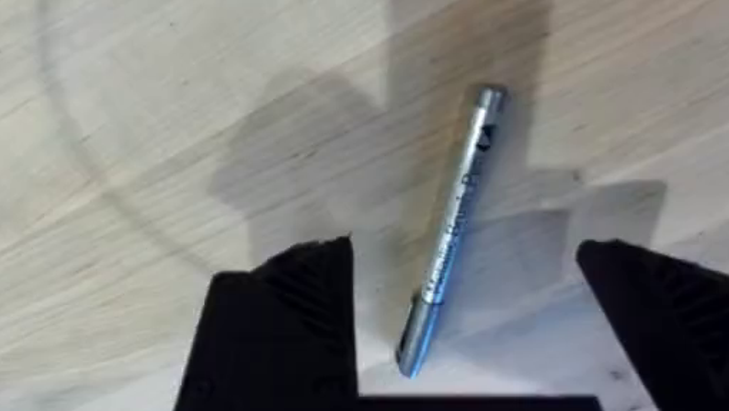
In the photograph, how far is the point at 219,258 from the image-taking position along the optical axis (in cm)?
23.6

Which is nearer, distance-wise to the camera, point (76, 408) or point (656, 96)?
point (656, 96)

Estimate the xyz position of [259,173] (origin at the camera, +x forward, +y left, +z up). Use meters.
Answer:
(0.219, 0.044, 0.013)

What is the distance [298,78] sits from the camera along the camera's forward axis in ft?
0.66

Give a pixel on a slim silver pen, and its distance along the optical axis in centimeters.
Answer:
(453,229), 22.2 centimeters

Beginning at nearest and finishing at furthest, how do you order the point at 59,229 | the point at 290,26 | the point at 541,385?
the point at 290,26, the point at 59,229, the point at 541,385

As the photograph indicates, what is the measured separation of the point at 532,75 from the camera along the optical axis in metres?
0.20

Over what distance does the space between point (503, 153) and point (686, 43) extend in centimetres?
7.6

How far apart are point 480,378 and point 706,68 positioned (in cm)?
16.9

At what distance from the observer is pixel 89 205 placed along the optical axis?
225mm

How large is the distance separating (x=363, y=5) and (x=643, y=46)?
0.10 meters

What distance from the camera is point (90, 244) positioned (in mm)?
233

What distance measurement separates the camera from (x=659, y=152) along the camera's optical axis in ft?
0.71

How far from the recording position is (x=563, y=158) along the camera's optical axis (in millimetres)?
216

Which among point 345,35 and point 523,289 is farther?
point 523,289

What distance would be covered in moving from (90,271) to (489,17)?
0.673 ft

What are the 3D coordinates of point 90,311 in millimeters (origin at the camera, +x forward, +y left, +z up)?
(248, 133, -51)

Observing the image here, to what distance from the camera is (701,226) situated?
0.754ft
